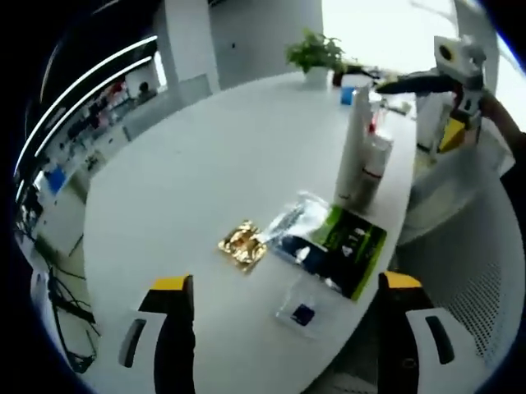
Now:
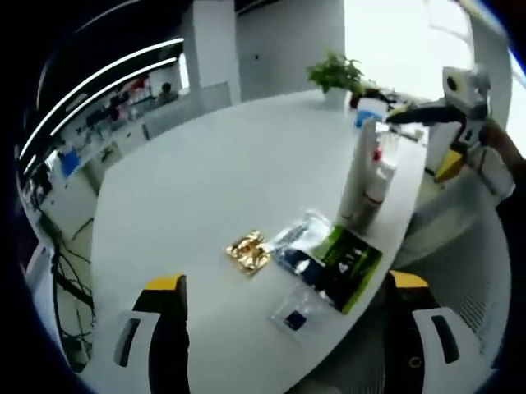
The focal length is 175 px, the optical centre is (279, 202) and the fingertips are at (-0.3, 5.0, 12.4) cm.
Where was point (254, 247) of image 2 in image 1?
[248, 239]
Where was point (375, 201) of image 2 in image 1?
[375, 175]
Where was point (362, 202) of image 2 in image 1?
[361, 178]
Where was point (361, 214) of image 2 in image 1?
[360, 192]
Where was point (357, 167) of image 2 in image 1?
[353, 141]
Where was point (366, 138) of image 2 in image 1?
[360, 108]
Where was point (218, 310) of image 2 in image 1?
[218, 312]
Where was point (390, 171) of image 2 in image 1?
[388, 144]
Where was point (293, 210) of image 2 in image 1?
[286, 195]
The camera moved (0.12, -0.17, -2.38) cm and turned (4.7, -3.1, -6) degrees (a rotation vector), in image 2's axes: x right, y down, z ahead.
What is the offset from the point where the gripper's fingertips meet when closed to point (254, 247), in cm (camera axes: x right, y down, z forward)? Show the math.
In image 1: (248, 239)
Lens distortion: small
With the camera's turn undone = (248, 239) rotated by (-4.7, 3.1, 6) degrees = (253, 251)
Disparity in y = 251 - 247 = 4 px, too small to triangulate
Estimated depth ~ 26.7 cm
Right of the camera ~ -3.9 cm
Down from the camera ~ 7.1 cm
From the fingertips = (right, down, depth) - fingertips = (-3.9, 7.1, 26.7) - (-0.3, 5.0, 12.4) = (-3.6, 2.1, 14.3) cm
Is that point where the fingertips would close? no
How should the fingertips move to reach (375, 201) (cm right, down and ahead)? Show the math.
In image 1: (375, 175)
Lens distortion: too large to triangulate
Estimated depth ~ 21.4 cm
Right of the camera ~ 13.2 cm
Down from the camera ~ -0.1 cm
From the fingertips = (right, down, depth) - fingertips = (13.2, -0.1, 21.4) - (-0.3, 5.0, 12.4) = (13.5, -5.1, 9.0) cm
Is that point where the fingertips would close? no
